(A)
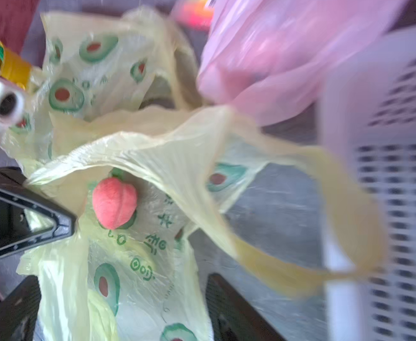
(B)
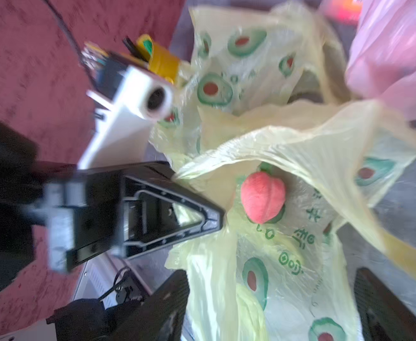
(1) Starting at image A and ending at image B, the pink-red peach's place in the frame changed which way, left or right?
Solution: right
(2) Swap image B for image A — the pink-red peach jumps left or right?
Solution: left
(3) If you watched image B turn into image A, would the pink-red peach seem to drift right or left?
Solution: left
